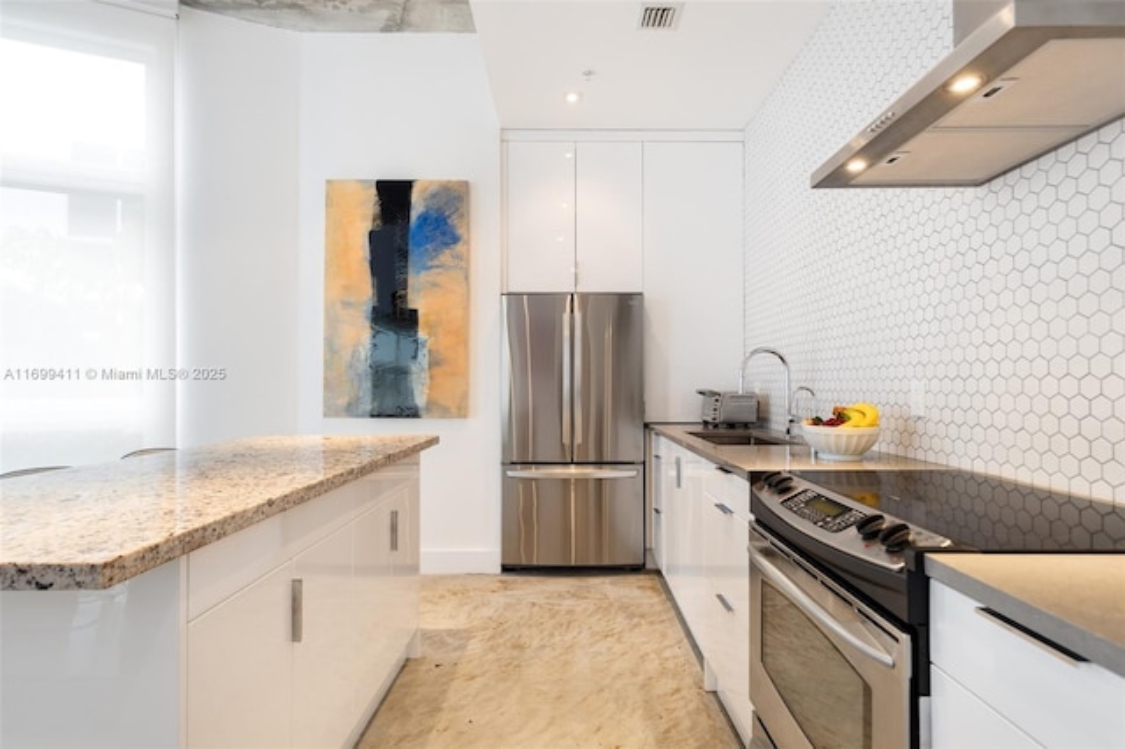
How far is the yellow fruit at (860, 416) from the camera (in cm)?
187.3
